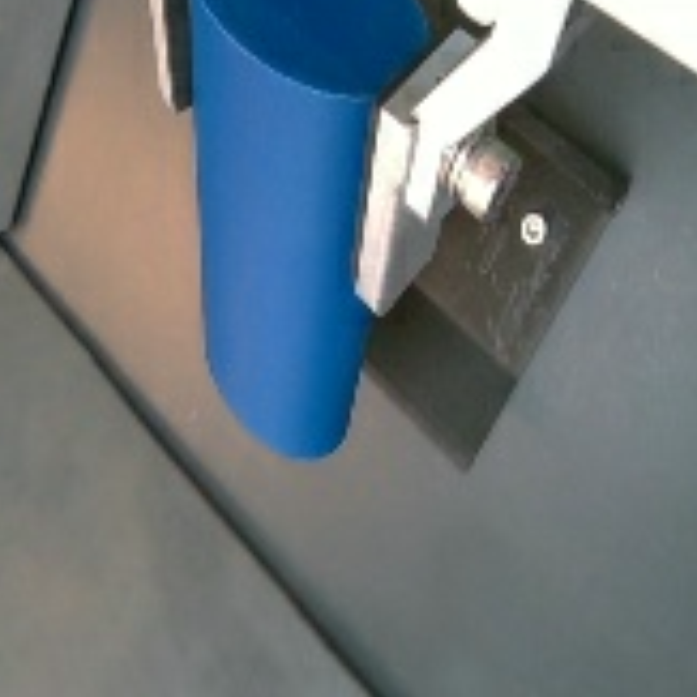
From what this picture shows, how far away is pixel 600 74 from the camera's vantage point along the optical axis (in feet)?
0.913

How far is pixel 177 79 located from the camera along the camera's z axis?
0.478 feet

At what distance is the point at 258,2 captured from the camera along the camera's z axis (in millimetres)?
117

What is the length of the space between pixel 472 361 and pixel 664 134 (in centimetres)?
10.1

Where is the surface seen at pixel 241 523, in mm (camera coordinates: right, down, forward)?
(-62, 75, 383)

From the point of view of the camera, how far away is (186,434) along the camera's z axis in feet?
1.276

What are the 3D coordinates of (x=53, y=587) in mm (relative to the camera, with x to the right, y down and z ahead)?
(-162, 100, 356)

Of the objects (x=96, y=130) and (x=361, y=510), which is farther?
(x=96, y=130)

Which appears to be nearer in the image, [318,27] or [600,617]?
[318,27]

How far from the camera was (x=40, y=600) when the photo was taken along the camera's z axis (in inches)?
13.91

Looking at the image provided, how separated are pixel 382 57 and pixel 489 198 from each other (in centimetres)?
2.7

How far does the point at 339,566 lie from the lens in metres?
0.363

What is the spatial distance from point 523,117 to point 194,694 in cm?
26.4

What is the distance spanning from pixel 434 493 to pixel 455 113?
24.6cm

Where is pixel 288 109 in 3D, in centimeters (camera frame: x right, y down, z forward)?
(-1.0, -3.1, 11.4)

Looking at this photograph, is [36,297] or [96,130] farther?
[36,297]

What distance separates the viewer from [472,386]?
29.9 centimetres

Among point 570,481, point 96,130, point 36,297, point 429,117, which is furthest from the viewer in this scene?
point 36,297

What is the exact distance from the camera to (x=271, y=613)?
363mm

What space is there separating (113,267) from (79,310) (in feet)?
0.124

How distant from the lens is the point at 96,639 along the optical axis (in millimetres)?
350

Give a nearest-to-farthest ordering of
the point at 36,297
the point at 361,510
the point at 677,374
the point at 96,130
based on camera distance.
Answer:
1. the point at 677,374
2. the point at 361,510
3. the point at 96,130
4. the point at 36,297

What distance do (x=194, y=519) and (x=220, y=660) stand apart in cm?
5.8
